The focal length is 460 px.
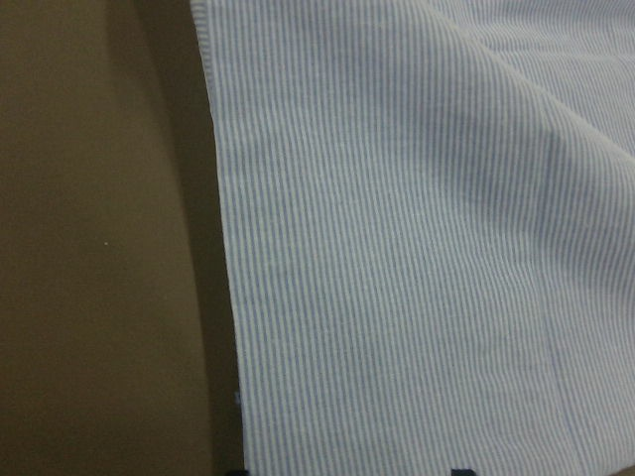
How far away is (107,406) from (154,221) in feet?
0.21

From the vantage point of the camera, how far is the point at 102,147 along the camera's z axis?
0.17 m

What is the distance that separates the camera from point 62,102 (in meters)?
0.17

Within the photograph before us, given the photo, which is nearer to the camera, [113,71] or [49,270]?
[49,270]

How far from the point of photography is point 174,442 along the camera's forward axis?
15.9cm

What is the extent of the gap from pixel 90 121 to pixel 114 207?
3.5 cm

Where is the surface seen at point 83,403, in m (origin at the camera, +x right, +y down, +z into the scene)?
(-0.078, 0.054, 0.154)

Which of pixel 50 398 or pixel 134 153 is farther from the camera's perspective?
pixel 134 153

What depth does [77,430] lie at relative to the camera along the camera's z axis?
0.498 ft

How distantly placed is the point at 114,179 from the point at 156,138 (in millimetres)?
22

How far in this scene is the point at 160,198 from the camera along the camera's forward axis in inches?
6.80

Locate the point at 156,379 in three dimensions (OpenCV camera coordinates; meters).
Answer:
(-0.057, 0.049, 0.162)

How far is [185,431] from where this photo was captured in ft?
0.53

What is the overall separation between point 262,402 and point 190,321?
39mm

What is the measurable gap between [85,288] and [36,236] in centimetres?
2.4

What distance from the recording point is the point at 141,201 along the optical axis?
0.17 m

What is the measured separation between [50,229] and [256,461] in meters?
0.11

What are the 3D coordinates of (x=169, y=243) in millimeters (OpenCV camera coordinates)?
(-55, 1, 170)

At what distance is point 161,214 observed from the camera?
0.17m

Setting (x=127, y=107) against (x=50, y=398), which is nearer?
(x=50, y=398)

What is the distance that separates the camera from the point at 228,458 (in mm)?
161
